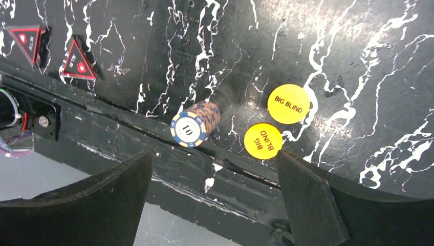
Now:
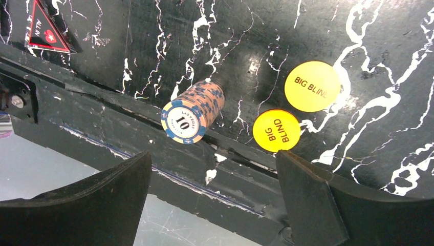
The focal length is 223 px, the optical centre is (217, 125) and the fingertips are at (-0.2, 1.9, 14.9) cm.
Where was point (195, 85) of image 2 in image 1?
[196, 104]
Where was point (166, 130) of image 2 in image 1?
[174, 137]
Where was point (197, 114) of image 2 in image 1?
[199, 122]
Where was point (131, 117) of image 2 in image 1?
[142, 133]
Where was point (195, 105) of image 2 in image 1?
[198, 116]
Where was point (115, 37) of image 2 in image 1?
[133, 67]
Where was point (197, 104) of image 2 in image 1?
[199, 115]
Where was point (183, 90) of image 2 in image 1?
[187, 107]
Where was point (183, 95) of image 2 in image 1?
[188, 109]
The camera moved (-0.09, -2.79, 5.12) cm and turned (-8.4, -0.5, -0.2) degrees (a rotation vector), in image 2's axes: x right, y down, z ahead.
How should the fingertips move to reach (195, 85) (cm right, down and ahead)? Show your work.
Match in image 1: (196, 104)
Lens distortion: small
With the camera's turn undone = (196, 104) rotated by (8.4, 0.5, 0.2) degrees = (198, 70)
Parallax in y = 70 - 85 = -15 px
Pixels from centre = 70 - 125 = -55 px
Depth = (focal length * move down - pixels from centre * move ahead) / parallax = (223 * (-2.79) - (-55) * 5.12) / (-15) = (-622.17 - (-281.6)) / (-15) = -340.57 / (-15) = 22.7 cm
Right of the camera = (x - centre x) * depth / focal length = (195 - 217) * 22.7 / 223 = -2.2 cm
Down from the camera = (y - centre y) * depth / focal length = (85 - 125) * 22.7 / 223 = -4.1 cm
From the fingertips = (right, down, depth) - fingertips = (-2.2, -4.1, 22.7) - (-0.2, 1.9, 14.9) = (-2.0, -6.0, 7.8) cm
Would closing now pinch that exact spot? no
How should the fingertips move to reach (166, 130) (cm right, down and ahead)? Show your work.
Match in image 1: (174, 137)
Lens distortion: small
With the camera's turn undone = (174, 137) rotated by (8.4, 0.5, 0.2) degrees = (176, 104)
Parallax in y = 104 - 130 = -26 px
Pixels from centre = 104 - 125 = -21 px
Depth = (focal length * move down - pixels from centre * move ahead) / parallax = (223 * (-2.79) - (-21) * 5.12) / (-26) = (-622.17 - (-107.52)) / (-26) = -514.65 / (-26) = 19.8 cm
Right of the camera = (x - centre x) * depth / focal length = (166 - 217) * 19.8 / 223 = -4.5 cm
Down from the camera = (y - centre y) * depth / focal length = (130 - 125) * 19.8 / 223 = 0.4 cm
From the fingertips = (right, down, depth) - fingertips = (-4.5, 0.4, 19.8) - (-0.2, 1.9, 14.9) = (-4.3, -1.5, 4.9) cm
Would closing now pinch that exact spot? no
